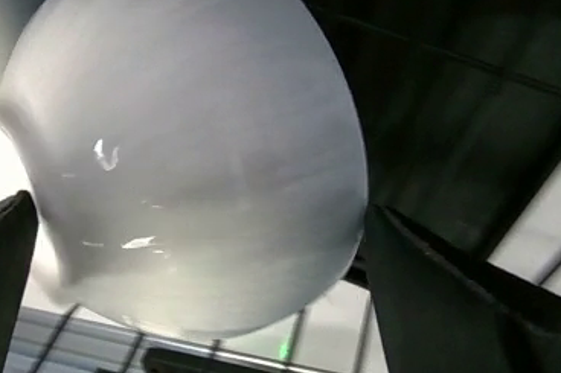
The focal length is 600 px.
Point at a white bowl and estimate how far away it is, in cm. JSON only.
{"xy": [173, 116], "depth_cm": 12.6}
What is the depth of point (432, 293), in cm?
10.4
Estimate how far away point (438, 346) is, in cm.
10.1
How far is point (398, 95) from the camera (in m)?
0.22
